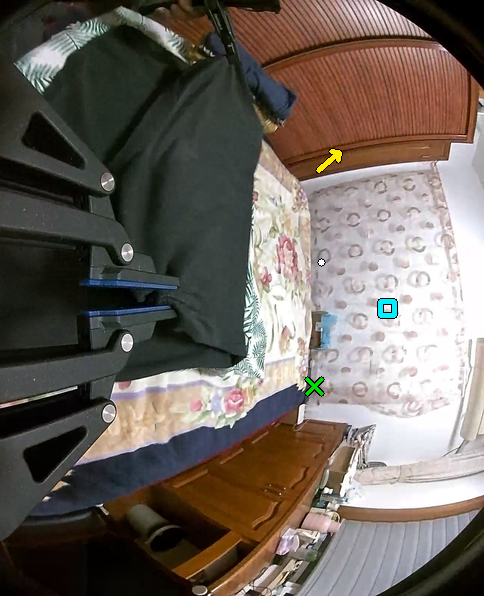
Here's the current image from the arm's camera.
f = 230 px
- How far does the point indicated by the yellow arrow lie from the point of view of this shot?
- about 3.7 ft
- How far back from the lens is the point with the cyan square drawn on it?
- about 5.6 ft
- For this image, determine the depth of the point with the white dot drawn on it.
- about 6.9 ft
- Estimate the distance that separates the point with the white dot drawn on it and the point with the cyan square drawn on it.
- about 2.5 ft
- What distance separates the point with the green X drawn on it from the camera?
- about 6.5 ft
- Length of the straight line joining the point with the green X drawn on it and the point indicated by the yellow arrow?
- about 6.3 ft
